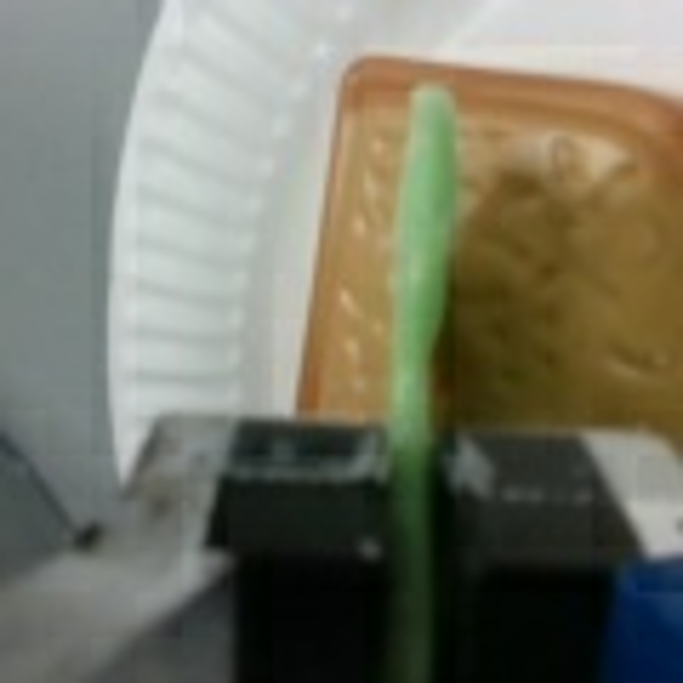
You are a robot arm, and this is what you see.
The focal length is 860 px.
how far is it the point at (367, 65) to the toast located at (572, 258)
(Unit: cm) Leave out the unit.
4.4
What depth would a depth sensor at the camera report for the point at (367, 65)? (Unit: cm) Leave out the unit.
12.7
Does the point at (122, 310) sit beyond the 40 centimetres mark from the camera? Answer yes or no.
No.
